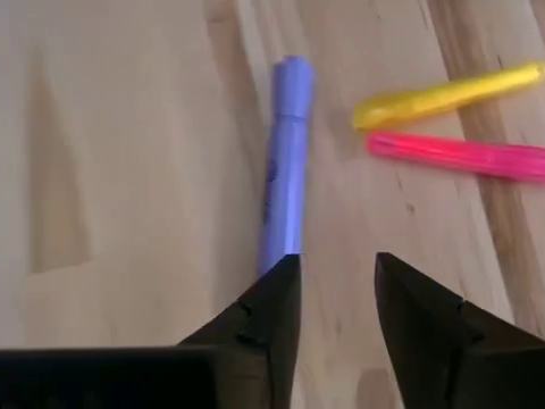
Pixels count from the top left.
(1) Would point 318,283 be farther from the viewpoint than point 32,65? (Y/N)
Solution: N
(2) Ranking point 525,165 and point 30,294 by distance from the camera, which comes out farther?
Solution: Point 30,294
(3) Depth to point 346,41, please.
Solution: 169 mm
